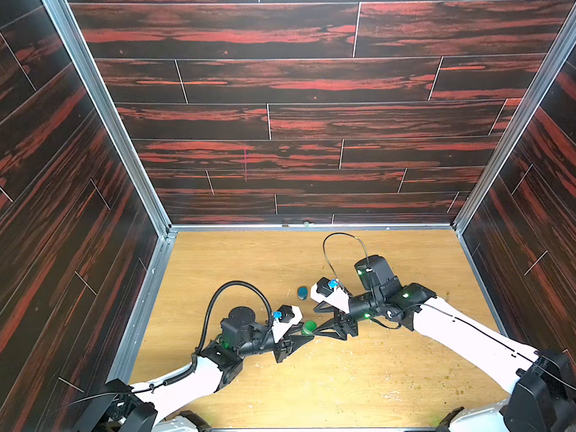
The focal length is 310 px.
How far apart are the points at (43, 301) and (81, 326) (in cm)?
14.5
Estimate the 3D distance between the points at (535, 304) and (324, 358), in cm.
61.1
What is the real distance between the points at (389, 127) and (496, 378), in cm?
73.2
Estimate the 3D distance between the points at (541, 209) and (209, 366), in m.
0.930
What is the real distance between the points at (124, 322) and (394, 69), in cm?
108.8
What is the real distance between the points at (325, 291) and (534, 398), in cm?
36.7
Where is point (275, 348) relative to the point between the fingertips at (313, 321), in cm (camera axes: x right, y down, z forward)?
-8.9, 5.5, -3.5
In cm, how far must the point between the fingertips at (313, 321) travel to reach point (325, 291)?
14.0
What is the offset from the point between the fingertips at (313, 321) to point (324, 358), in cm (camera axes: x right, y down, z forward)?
4.1, 13.7, 14.4
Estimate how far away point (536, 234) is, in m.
0.855
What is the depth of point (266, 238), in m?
1.201
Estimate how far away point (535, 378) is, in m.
0.418
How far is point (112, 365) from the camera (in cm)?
93.4
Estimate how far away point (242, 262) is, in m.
1.134
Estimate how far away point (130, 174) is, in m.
1.023
